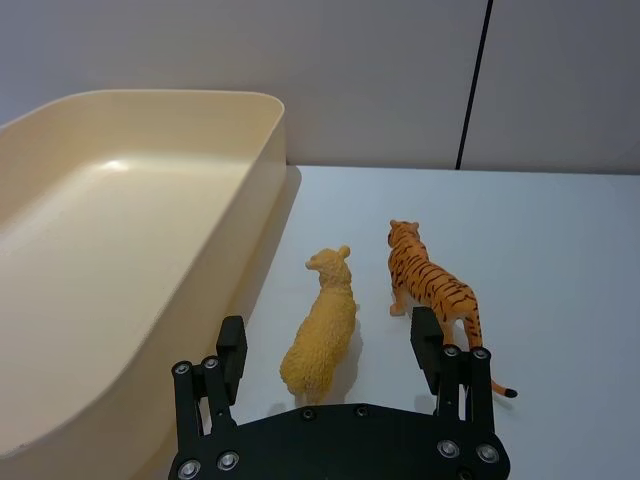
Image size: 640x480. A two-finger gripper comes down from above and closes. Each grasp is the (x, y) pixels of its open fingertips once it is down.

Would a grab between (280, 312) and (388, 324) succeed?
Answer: Yes

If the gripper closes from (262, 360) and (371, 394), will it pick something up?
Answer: Yes

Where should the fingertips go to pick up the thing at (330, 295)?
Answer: [[288, 329], [371, 340]]

